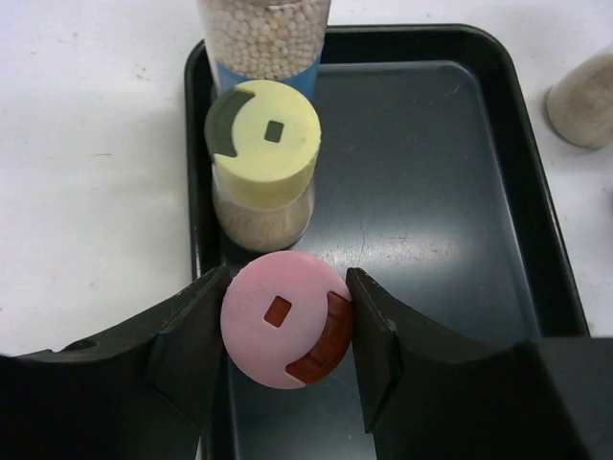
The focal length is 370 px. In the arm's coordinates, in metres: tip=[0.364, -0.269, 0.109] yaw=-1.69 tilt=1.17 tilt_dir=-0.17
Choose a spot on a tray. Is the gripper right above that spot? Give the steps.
Tray: pixel (433, 200)
Spot straight below the gripper: (287, 277)
Error right in the picture ≈ 0.113 m
Error up in the picture ≈ 0.073 m
Picture right, in the arm's axes = (cos(yaw), sin(yaw)) = (cos(-1.69), sin(-1.69)) = (-0.119, -0.993)
Picture up, in the arm's axes = (-sin(yaw), cos(yaw)) = (0.993, -0.119)
Move = error right × picture right + error up × picture up = 0.113 × (-0.119, -0.993) + 0.073 × (0.993, -0.119) = (0.059, -0.121) m
Target = tip + move = (0.364, -0.269) + (0.059, -0.121) = (0.423, -0.390) m
Length of the move = √(0.059² + (-0.121)²) = 0.135 m
Lined up (within 0.02 m)? 0.135 ≥ 0.02, so no
